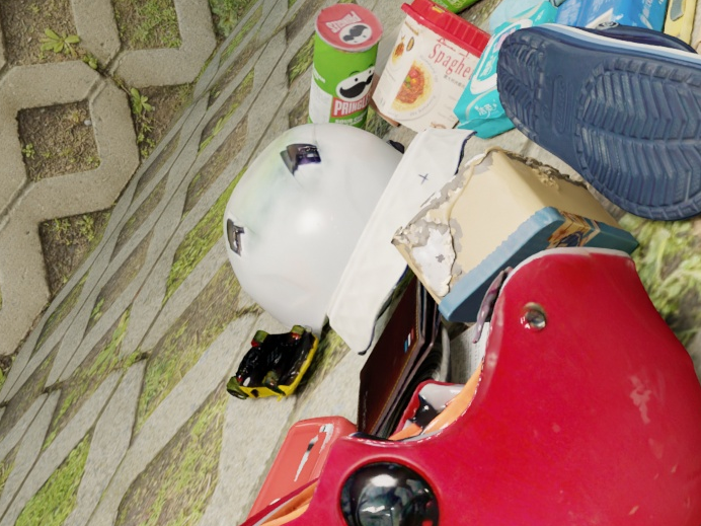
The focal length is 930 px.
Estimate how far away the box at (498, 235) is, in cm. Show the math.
Opposite edges: (428, 292), (585, 185)
Physical size ≈ 11.6 cm
Size in the image = √((585 − 428)² + (292 − 185)²) = 190 px
Distance = focal length × physical size / size in the image = 930 × 11.6 / 190 = 56.8 cm
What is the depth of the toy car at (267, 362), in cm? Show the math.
Opposite edges: (227, 391), (318, 338)
Physical size ≈ 10.4 cm
Size in the image = √((318 − 227)² + (391 − 338)²) = 105 px
Distance = focal length × physical size / size in the image = 930 × 10.4 / 105 = 92.1 cm
